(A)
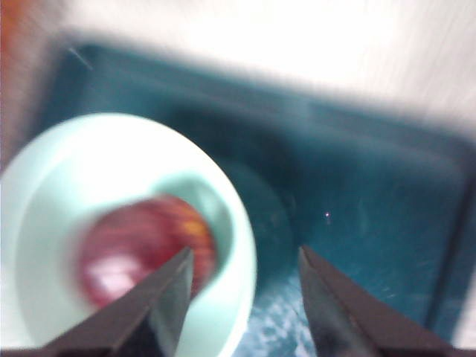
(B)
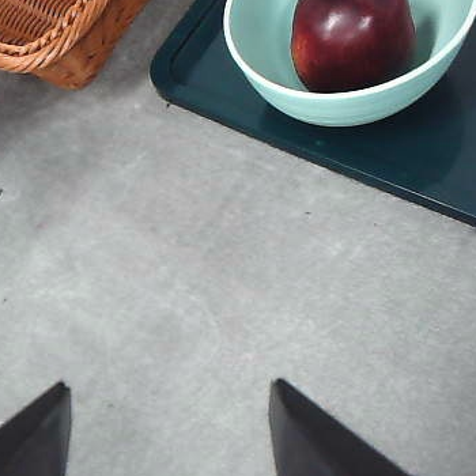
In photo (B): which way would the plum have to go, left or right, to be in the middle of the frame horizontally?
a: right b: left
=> b
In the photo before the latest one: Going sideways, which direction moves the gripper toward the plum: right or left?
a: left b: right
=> a
